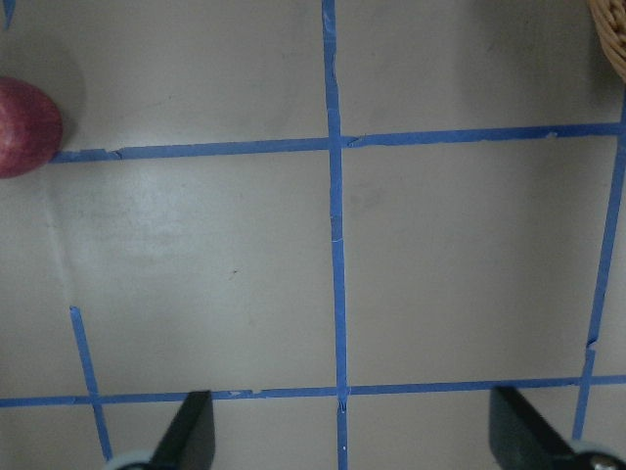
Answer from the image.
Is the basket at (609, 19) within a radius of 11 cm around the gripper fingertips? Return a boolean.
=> False
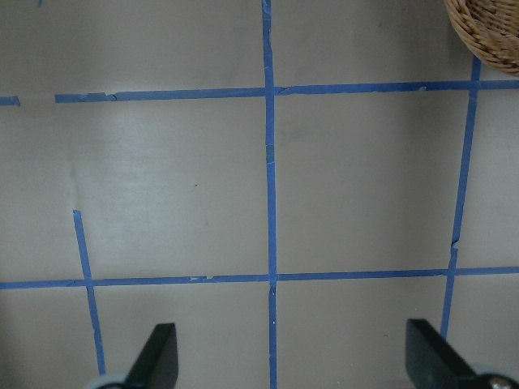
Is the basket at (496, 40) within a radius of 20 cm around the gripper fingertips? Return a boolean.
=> False
